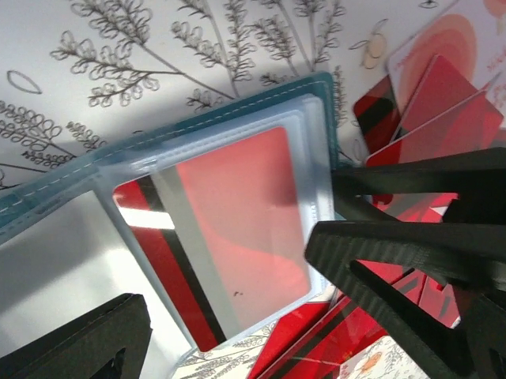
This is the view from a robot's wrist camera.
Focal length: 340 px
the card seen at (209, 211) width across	5.6 cm
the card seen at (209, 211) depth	11.6 cm
